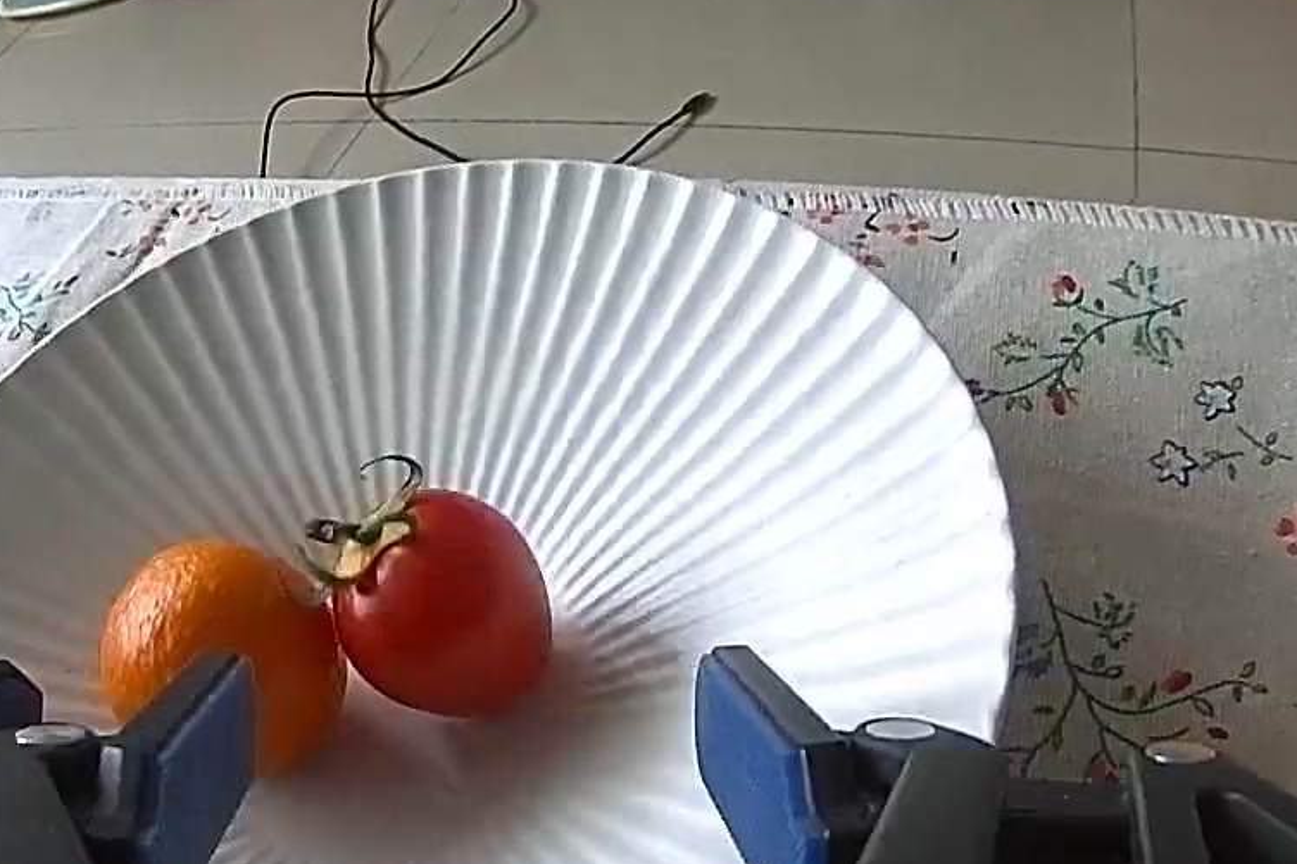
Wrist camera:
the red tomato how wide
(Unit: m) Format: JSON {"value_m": 0.040}
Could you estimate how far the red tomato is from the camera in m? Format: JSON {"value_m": 0.199}
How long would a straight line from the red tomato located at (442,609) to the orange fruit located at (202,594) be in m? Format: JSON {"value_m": 0.038}
